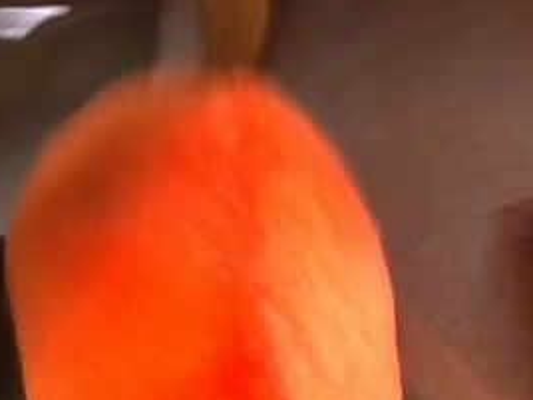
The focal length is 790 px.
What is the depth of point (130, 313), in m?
0.08
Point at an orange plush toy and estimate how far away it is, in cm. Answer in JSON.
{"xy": [205, 347], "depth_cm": 7.7}
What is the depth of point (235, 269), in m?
0.08
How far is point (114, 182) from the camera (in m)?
0.09
